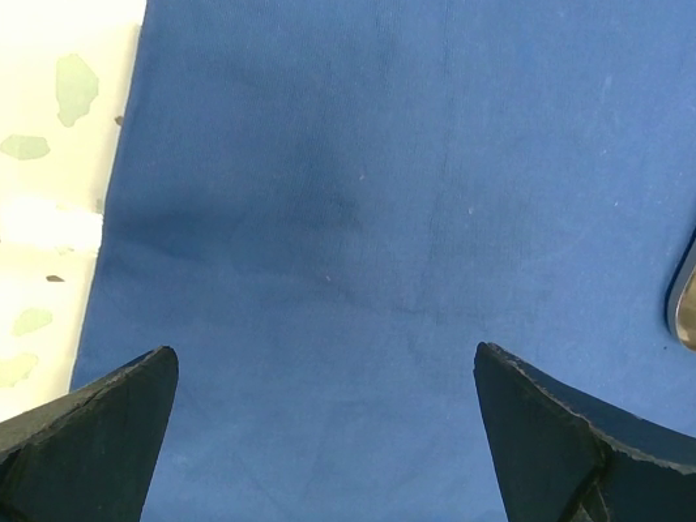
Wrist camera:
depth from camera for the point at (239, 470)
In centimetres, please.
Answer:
22.0
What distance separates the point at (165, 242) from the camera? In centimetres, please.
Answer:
17.8
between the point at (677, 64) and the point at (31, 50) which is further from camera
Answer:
point at (677, 64)
